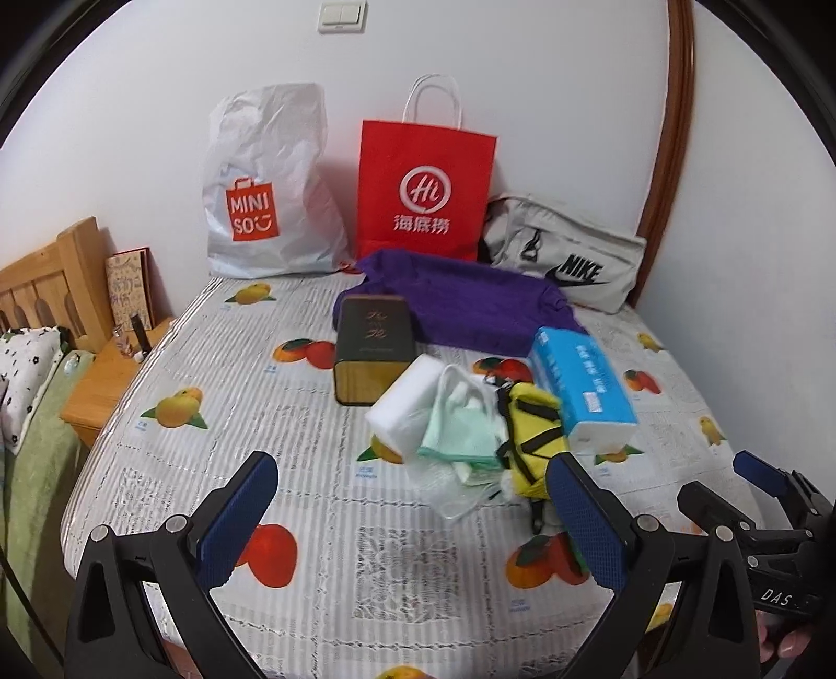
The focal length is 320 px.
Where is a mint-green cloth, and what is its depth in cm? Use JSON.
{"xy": [460, 434], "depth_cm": 26.0}
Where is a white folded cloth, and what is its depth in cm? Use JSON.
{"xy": [403, 402], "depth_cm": 26.4}
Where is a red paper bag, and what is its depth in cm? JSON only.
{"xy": [426, 194], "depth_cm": 49.7}
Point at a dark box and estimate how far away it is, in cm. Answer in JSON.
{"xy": [374, 348], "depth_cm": 30.3}
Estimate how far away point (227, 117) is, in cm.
29.9
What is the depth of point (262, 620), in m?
0.156
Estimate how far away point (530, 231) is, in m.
0.535
